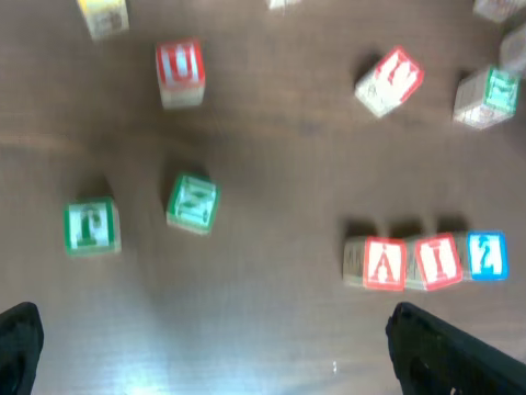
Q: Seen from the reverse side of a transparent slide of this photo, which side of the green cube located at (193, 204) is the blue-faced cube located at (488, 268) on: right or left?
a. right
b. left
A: b.
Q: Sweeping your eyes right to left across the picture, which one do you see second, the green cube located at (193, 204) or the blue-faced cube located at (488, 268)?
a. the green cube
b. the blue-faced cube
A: a.
